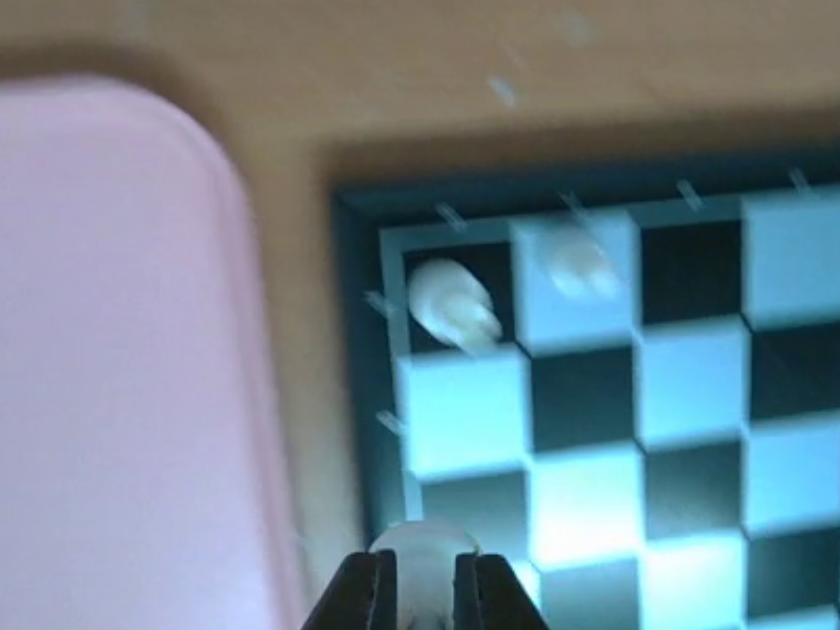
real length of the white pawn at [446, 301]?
It's about 2.8 centimeters long.
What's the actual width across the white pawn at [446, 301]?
Best guess: 1.8 centimeters.
